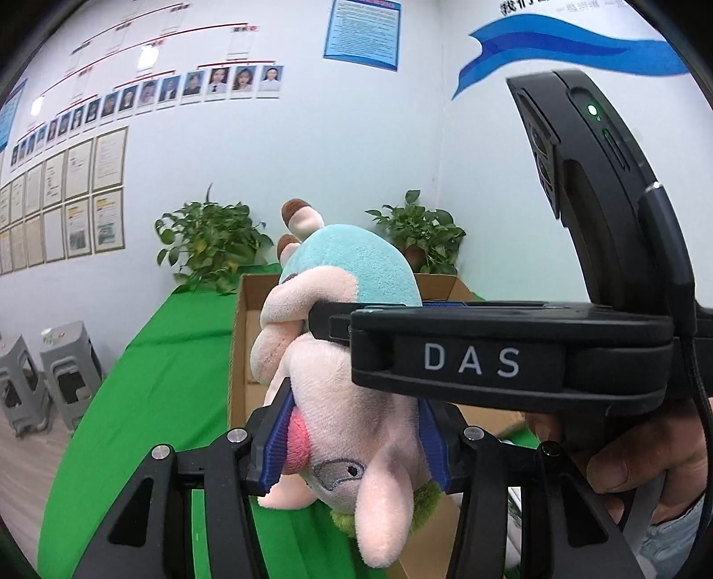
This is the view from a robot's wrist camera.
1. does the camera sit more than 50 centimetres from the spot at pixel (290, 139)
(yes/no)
yes
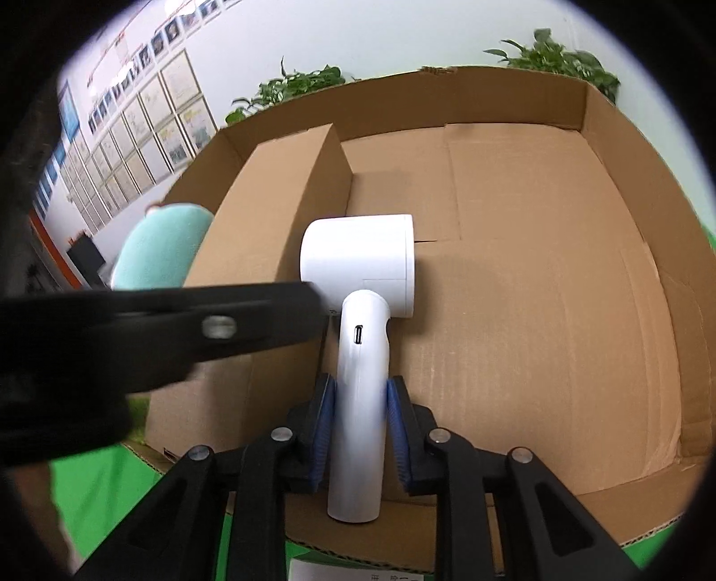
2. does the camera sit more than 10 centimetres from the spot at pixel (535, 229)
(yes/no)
yes
